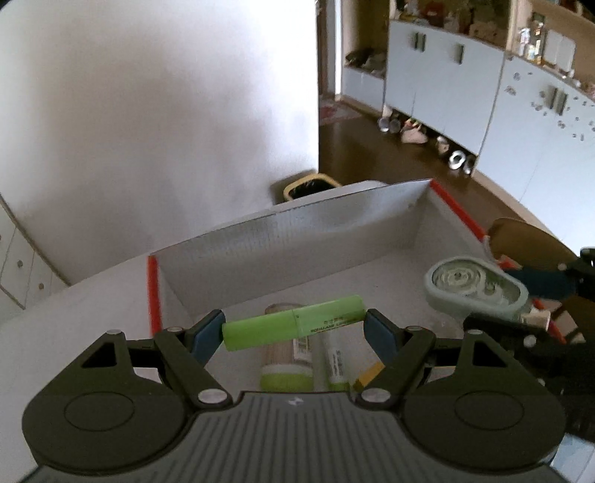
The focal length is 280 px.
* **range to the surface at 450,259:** 15.9 centimeters
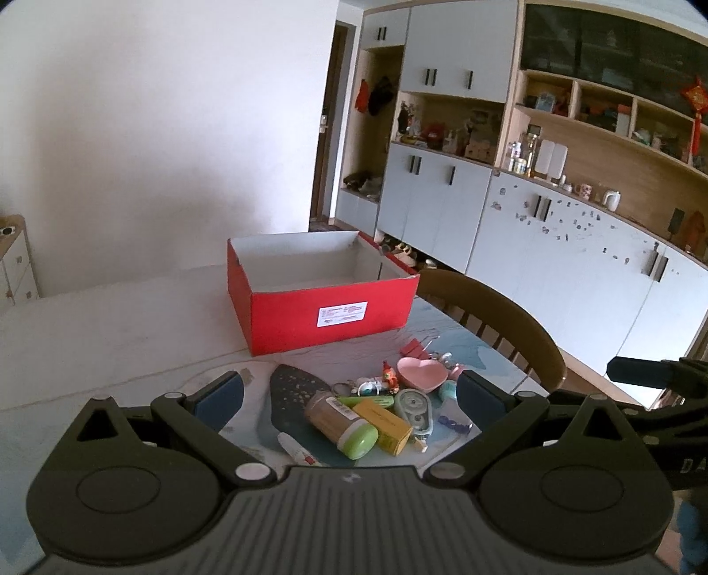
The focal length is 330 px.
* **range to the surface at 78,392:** 31.3 centimeters
